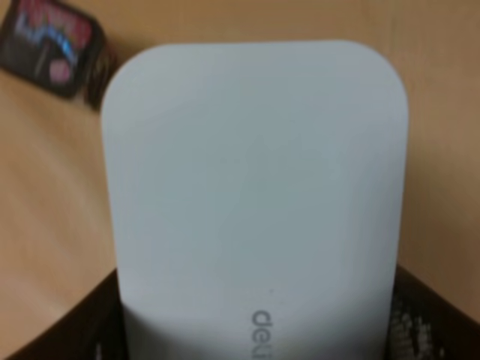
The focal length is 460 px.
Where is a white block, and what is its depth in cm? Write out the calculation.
Position in the image: (255, 203)
Edge pixels: (109, 200), (401, 200)
Size in pixels = 401 - 109 = 292 px
True size ~ 6.1 cm
Distance from the camera = focal length * true size / size in pixels = 460 * 6.1 / 292 = 9.6 cm
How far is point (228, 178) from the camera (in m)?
0.094
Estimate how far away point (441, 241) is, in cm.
34.6
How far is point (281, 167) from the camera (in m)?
0.093
